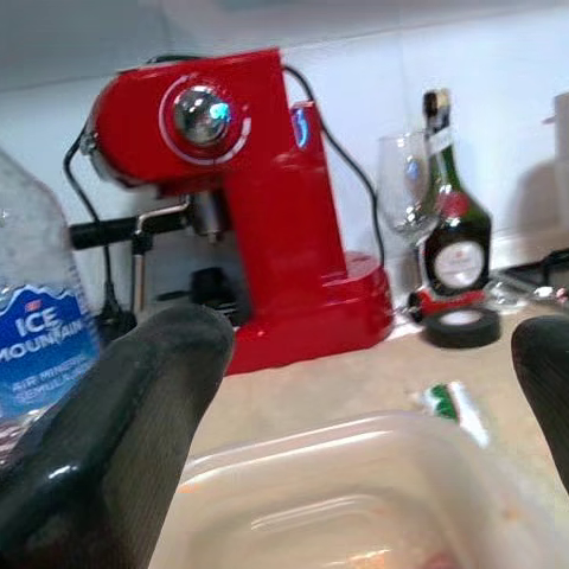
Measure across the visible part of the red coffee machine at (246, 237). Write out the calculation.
True size ≈ 27.6 cm
Opposite edges: (174, 63), (297, 360)
Size in the image = √((297 - 174)² + (360 - 63)²) = 321 px
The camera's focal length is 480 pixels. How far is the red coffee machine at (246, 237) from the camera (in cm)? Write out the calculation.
Depth = focal length · true size / size in the image = 480 · 27.6 / 321 = 41.3 cm
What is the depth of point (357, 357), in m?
0.437
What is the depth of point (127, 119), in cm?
39.8
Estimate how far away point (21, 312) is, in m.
0.165
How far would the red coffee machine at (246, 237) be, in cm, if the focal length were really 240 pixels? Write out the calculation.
Depth = focal length · true size / size in the image = 240 · 27.6 / 321 = 20.6 cm
